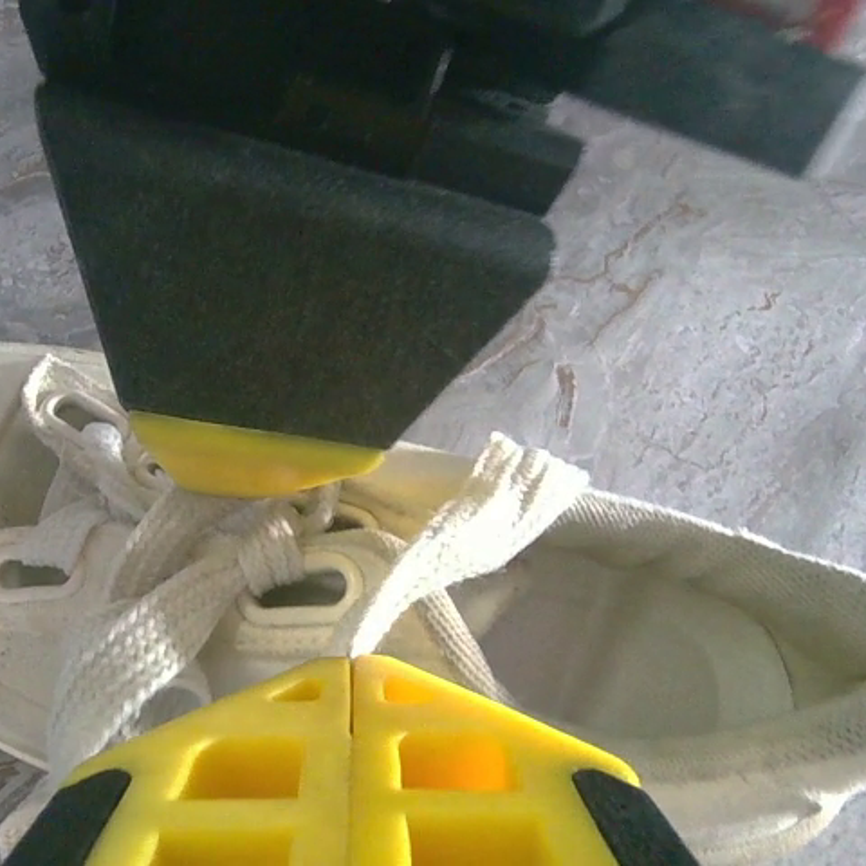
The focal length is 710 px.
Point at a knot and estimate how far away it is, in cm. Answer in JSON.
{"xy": [269, 558], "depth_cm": 12.1}
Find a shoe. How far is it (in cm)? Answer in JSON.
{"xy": [65, 599], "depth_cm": 14.7}
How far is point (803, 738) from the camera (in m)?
0.114
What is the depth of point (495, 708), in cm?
7.5
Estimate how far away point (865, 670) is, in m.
0.118
